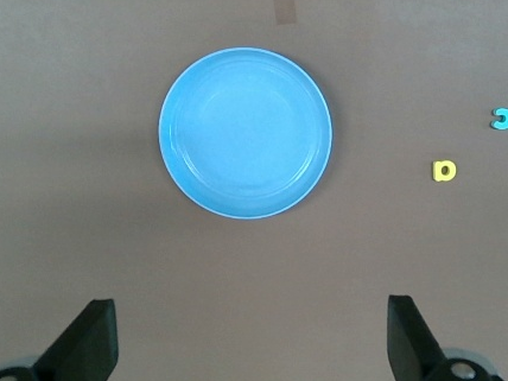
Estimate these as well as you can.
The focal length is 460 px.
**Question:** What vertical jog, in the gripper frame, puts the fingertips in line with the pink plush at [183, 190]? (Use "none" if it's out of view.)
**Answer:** none

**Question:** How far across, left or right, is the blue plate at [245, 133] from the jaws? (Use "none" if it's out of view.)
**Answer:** 3.6 centimeters left

